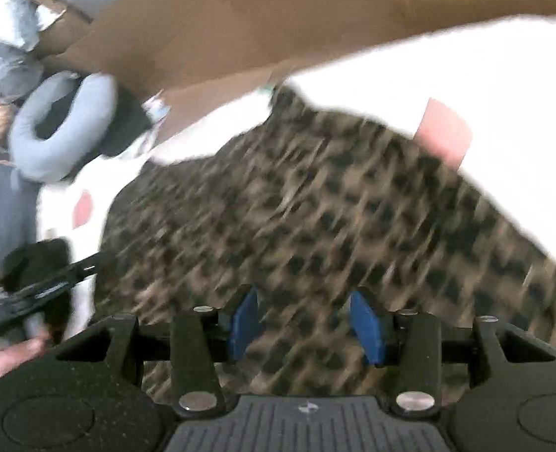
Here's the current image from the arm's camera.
Question: how about point (163, 281), is it farther than 700 mm from the camera
Answer in JSON.
Answer: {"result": false}

Question: how about point (173, 166), is it farther than 1000 mm from the camera
Answer in JSON.
Answer: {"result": false}

Question: how about point (520, 180), is it farther than 230 mm from the camera
Answer in JSON.
Answer: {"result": false}

